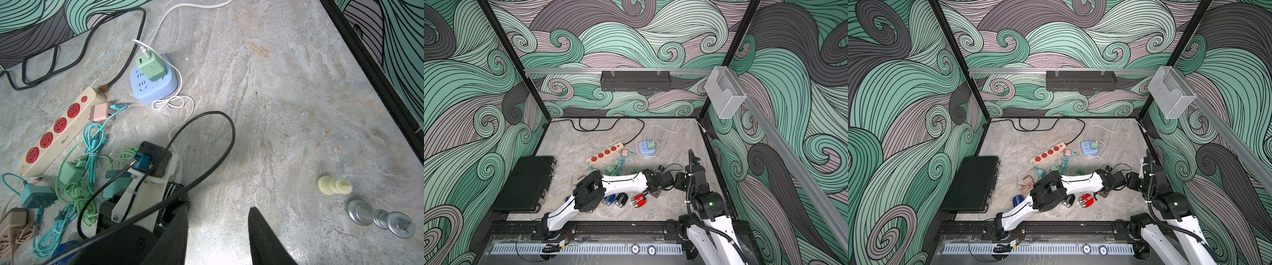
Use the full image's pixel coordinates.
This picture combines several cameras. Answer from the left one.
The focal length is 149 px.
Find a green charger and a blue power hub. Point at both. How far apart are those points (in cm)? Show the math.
Green charger: at (151, 66), depth ≈ 29.9 cm
Blue power hub: at (158, 92), depth ≈ 32.9 cm
Offset across the image ≈ 4.0 cm
Depth offset = 32.9 − 29.9 = 3.0 cm
Distance = √(offset across the image² + depth offset²) = √(4.0² + 3.0²) = 5.0 cm
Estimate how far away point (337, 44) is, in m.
0.30
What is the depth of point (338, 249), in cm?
21.5
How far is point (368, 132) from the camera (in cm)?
24.9
